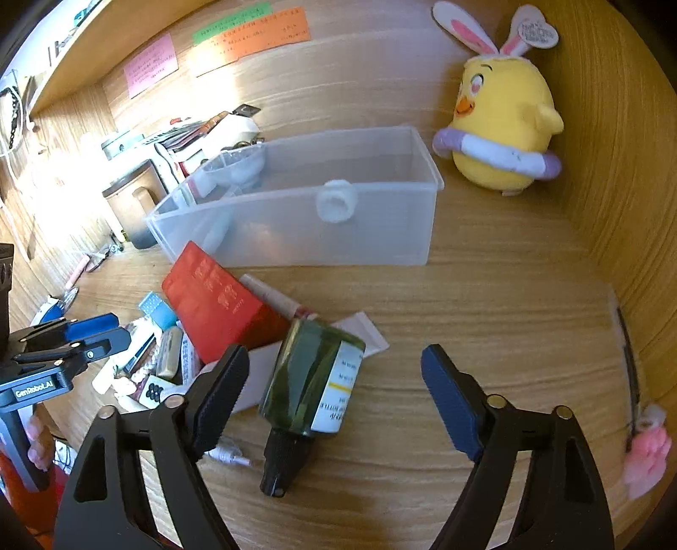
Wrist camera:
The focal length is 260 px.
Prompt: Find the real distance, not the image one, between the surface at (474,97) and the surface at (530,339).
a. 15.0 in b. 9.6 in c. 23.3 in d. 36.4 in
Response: b.

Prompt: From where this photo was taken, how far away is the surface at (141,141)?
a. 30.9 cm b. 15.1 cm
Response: a.

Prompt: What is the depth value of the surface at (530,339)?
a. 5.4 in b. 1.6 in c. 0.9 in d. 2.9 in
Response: a.

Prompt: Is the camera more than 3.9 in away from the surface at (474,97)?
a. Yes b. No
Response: a.

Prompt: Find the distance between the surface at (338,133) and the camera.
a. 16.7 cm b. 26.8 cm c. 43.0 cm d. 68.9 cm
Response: b.

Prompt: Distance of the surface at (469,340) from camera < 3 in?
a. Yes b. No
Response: b.

